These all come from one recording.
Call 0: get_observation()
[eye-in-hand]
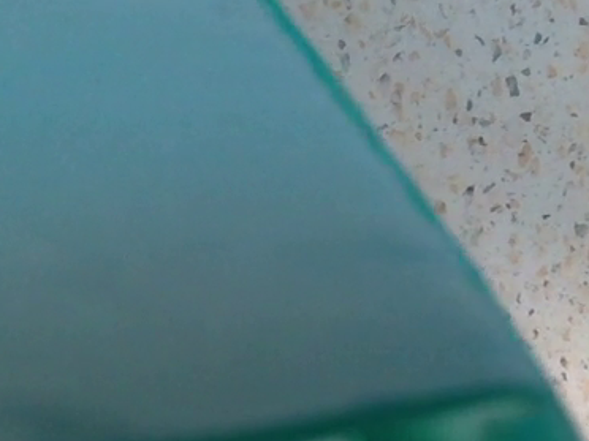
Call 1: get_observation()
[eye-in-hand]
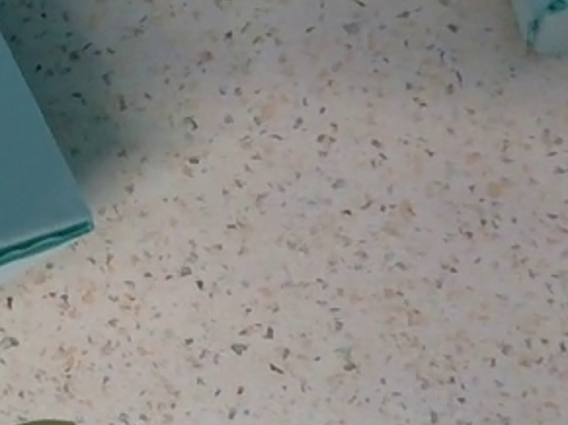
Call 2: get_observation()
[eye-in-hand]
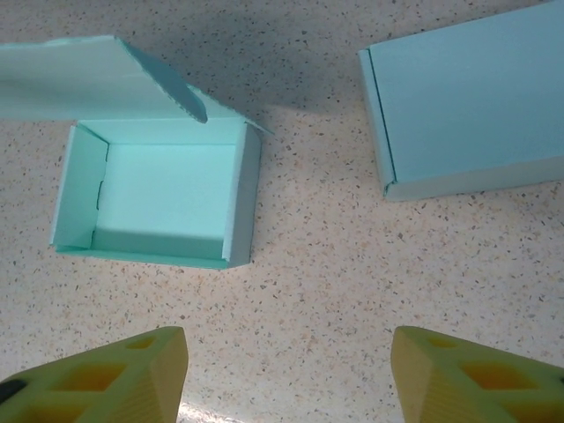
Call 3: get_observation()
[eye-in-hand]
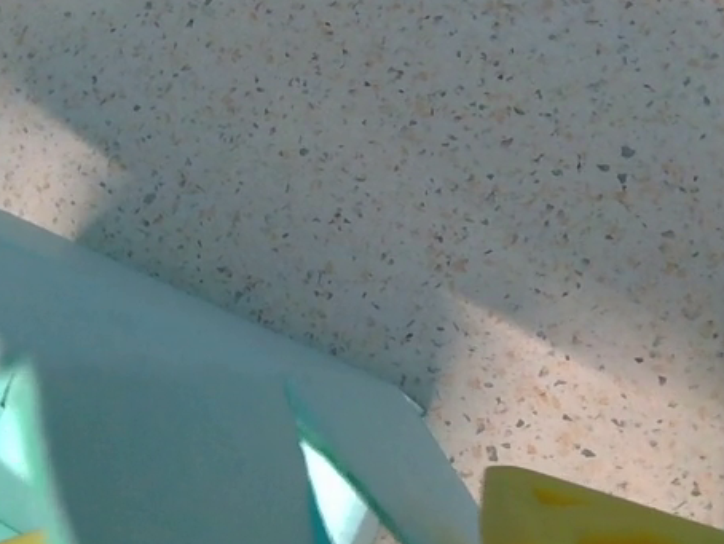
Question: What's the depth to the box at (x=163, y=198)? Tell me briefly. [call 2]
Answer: Roughly 0.297 m from the viewpoint.

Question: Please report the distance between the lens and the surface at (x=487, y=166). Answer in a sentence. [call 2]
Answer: It's about 0.211 m away.

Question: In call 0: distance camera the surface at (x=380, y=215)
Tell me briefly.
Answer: Around 0.119 m.

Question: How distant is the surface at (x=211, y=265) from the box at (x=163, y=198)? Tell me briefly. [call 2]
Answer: 0.088 m or so.

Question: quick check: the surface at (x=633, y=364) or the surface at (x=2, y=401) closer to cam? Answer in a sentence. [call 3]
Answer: The surface at (x=633, y=364) is closer to the camera.

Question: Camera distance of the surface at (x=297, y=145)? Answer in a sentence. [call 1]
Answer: That's 0.214 m.

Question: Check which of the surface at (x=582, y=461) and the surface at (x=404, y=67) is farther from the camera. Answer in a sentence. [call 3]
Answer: The surface at (x=404, y=67) is farther.

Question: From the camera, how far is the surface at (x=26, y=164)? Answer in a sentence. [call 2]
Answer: I'd estimate 0.334 m.

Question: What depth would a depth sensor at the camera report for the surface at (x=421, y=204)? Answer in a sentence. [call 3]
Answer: I'd estimate 0.214 m.

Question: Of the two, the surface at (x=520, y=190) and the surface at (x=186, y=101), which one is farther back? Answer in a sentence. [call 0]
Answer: The surface at (x=520, y=190) is further.

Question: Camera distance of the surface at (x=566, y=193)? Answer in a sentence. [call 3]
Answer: That's 0.203 m.

